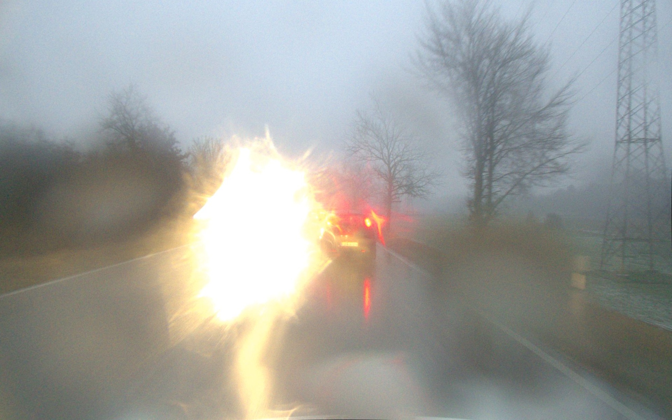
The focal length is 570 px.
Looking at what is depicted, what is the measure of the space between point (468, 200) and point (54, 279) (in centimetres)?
1784

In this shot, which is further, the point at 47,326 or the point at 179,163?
the point at 179,163

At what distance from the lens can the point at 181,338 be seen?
6.80 metres

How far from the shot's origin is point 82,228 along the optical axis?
2238 centimetres

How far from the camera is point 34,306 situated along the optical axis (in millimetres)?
8570

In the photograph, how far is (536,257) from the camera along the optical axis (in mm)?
7665

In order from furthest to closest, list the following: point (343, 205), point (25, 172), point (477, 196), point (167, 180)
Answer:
point (167, 180) → point (477, 196) → point (25, 172) → point (343, 205)

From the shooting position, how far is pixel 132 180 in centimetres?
3112

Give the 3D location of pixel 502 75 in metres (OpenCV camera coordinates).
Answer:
(6.37, -4.95, 22.43)

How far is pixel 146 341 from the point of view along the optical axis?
645 cm

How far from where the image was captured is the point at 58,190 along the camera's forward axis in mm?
24212

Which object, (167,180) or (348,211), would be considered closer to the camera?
(348,211)

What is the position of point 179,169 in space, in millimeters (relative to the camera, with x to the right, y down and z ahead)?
(-11427, -2496, 39854)

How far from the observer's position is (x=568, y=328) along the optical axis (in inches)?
281

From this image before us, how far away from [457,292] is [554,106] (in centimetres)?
1589

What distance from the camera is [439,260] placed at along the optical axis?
16774 millimetres

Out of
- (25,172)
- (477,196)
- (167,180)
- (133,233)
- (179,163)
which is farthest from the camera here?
(179,163)

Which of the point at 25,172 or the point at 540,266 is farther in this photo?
the point at 25,172

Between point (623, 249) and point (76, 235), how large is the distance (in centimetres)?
2046

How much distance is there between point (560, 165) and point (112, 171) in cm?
2292

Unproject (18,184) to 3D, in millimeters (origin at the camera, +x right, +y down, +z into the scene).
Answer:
(-10782, -685, 18864)

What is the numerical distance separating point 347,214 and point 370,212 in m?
0.67

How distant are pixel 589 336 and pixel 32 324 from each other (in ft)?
22.6
